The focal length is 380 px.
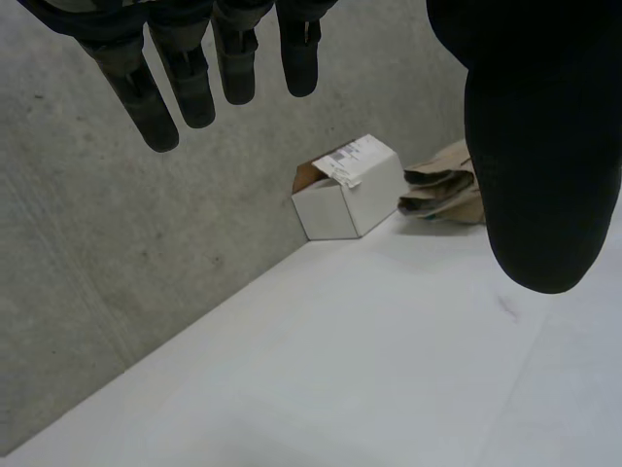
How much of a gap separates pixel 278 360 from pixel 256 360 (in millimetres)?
37

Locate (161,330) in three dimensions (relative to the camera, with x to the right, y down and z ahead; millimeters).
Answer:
(-258, 161, 652)

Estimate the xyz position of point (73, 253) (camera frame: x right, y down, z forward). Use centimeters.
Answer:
(-35.9, 2.5, 57.0)

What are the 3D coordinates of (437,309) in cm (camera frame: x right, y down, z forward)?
(14.1, 8.2, 42.6)

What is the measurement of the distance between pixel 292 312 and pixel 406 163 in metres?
0.755

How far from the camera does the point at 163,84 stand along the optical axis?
0.671 metres

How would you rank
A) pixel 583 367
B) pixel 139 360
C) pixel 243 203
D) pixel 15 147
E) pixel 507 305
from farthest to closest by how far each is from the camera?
1. pixel 243 203
2. pixel 139 360
3. pixel 15 147
4. pixel 507 305
5. pixel 583 367

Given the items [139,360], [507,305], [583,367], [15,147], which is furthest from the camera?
[139,360]

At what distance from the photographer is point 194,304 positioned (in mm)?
694

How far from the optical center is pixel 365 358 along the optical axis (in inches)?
15.61

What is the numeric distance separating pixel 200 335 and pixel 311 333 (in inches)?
9.12

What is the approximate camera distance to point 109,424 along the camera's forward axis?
477 mm

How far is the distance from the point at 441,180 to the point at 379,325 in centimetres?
27.8

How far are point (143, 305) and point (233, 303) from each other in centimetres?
15.3

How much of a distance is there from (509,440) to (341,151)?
641mm

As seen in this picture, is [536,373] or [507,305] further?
[507,305]

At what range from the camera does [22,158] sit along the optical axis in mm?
534

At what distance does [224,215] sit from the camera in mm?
743

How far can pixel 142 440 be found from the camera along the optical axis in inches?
16.43

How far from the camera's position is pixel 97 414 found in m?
0.510

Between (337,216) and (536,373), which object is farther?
(337,216)

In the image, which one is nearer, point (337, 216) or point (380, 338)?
point (380, 338)

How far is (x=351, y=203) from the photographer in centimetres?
74.1
